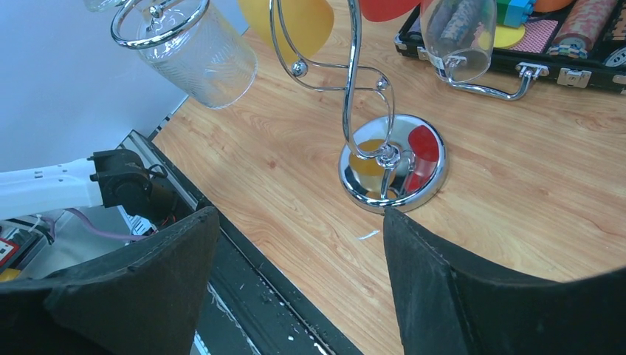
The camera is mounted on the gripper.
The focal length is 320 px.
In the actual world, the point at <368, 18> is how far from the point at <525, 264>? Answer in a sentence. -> The direct distance between the point at <368, 18> and the point at <525, 264> works out to 0.314 metres.
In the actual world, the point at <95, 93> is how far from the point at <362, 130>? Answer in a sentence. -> The direct distance between the point at <95, 93> and the point at <362, 130> works out to 0.616 metres.
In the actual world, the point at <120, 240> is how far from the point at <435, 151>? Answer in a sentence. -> The direct distance between the point at <120, 240> and the point at <435, 151> works out to 0.593 metres.
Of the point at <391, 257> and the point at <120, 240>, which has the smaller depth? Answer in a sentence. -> Out of the point at <391, 257> and the point at <120, 240>, closest to the camera is the point at <391, 257>.
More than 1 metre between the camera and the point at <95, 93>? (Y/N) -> N
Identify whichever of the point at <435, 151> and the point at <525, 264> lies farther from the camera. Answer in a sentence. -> Between the point at <435, 151> and the point at <525, 264>, the object deeper in the scene is the point at <435, 151>.
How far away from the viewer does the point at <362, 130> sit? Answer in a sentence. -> Measured from the camera, the point at <362, 130> is 0.456 metres away.
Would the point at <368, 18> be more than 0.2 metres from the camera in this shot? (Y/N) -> Y
